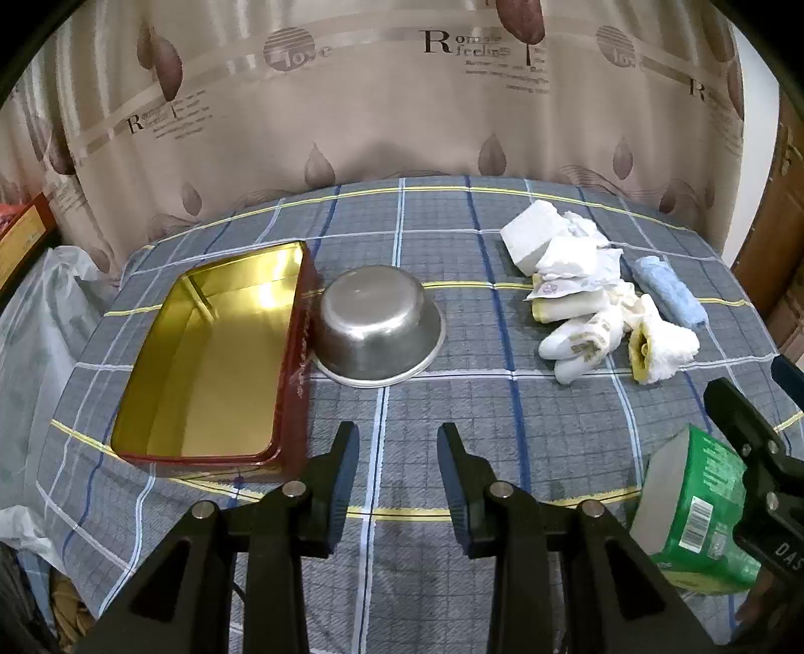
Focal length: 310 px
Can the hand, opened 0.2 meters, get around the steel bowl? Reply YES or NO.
YES
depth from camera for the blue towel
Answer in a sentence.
It's roughly 0.260 meters from the lens.
